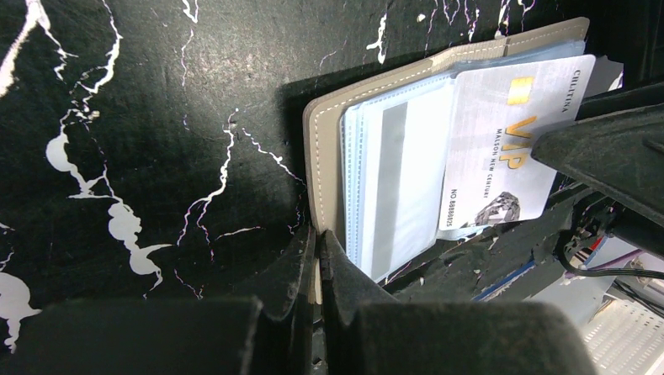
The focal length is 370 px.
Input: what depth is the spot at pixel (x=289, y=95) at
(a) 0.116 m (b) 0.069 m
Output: (a)
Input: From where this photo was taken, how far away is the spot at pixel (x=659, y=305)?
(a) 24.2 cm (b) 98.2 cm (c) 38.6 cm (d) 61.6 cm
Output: (d)
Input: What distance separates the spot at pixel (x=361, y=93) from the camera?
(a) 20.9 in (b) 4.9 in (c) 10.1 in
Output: (b)
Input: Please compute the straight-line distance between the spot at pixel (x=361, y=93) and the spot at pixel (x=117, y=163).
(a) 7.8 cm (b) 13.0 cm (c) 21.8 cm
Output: (a)
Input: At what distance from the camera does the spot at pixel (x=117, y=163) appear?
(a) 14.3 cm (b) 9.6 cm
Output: (b)
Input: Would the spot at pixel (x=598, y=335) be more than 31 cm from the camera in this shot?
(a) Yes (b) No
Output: (a)
